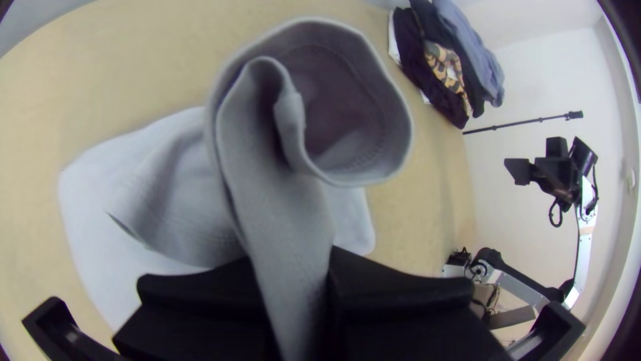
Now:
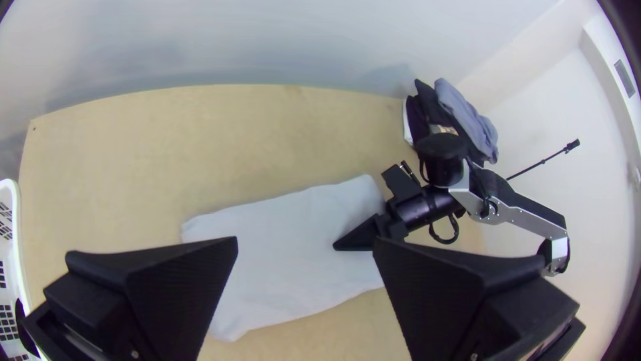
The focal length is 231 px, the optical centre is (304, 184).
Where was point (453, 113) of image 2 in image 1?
[456, 33]
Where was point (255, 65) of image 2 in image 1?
out of view
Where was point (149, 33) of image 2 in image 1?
out of view
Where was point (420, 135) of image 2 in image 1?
[410, 52]
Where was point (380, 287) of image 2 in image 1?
hidden
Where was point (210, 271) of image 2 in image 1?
on the gripper
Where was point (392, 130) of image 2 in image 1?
[374, 41]
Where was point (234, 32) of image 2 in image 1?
out of view
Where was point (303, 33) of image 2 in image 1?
out of view
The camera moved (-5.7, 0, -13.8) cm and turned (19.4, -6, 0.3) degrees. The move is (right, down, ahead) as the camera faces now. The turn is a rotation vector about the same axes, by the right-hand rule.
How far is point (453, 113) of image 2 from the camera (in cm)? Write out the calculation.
Same point in image 1: (456, 33)
Lens distortion: too large to triangulate
Depth by eye: about 50.0 cm
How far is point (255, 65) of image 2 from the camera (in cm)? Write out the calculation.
Same point in image 1: out of view, so can't triangulate
Depth by eye: about 51.9 cm
